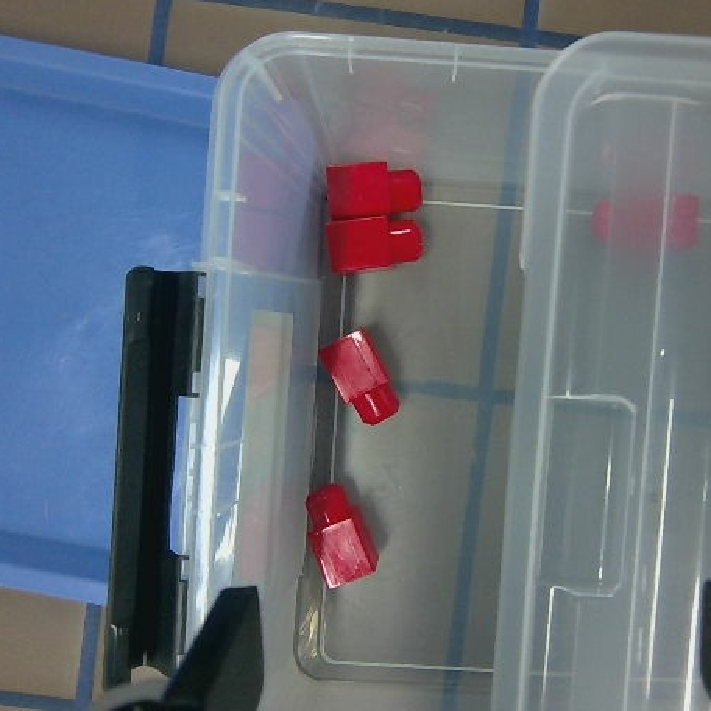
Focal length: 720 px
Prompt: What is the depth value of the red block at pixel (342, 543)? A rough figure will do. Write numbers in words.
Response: forty-four centimetres

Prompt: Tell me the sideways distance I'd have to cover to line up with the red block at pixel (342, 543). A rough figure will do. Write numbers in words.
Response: six centimetres left

